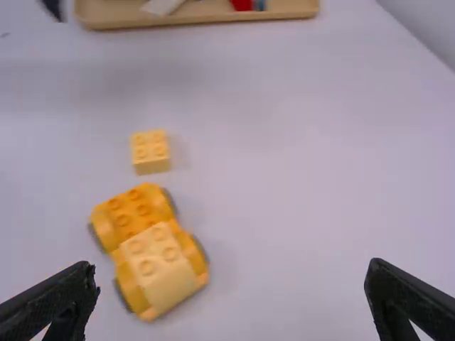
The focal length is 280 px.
(1) How far to the left or right of where the gripper is pointing is the plain yellow plastic block at column 151, row 156, in metres? Return JSON. Count left as positive.
Solution: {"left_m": 0.070}
(2) Where along the depth axis is the plain yellow plastic block at column 151, row 156, counting from the camera, in metres? Return JSON.
Solution: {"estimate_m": 0.248}
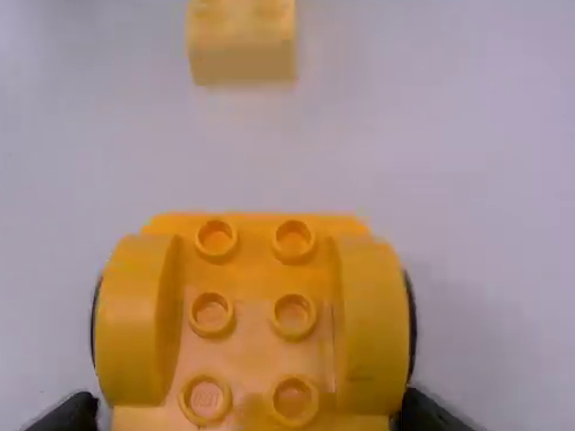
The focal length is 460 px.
(3) How far to the left or right of where the gripper is pointing is the plain yellow plastic block at column 239, row 23, in metres? Return JSON. Positive means left.
Solution: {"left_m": 0.003}
(4) Where along the depth axis is the plain yellow plastic block at column 239, row 23, counting from the camera, in metres? Return JSON.
Solution: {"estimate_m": 0.129}
